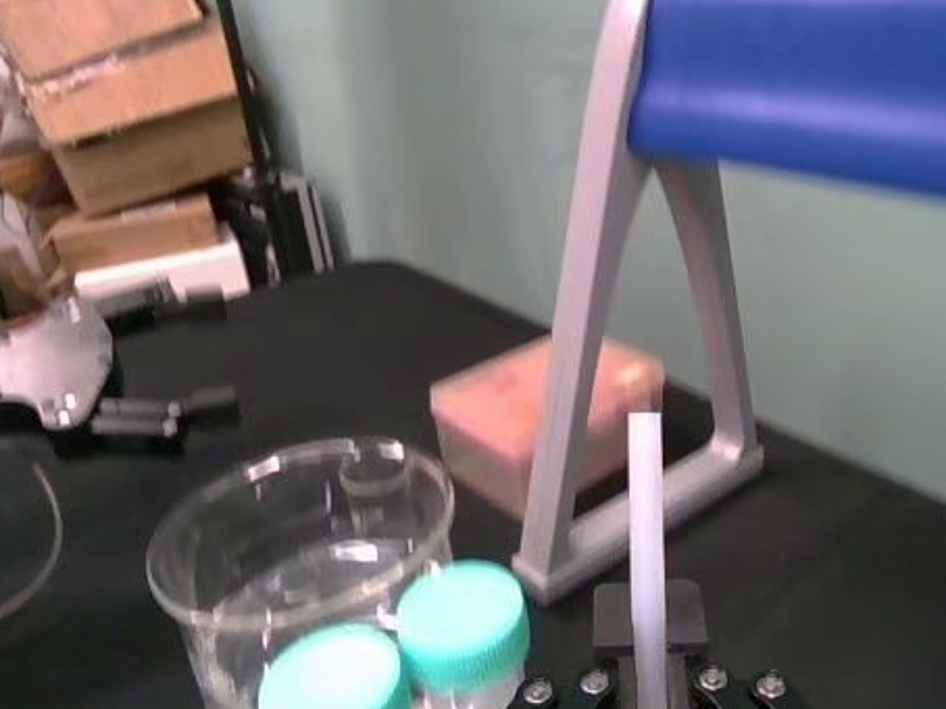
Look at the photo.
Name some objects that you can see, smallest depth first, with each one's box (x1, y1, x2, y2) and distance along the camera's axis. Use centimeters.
- pink pipette tip box: [431, 336, 665, 519], 44.6 cm
- brown cardboard box: [48, 196, 219, 273], 161.2 cm

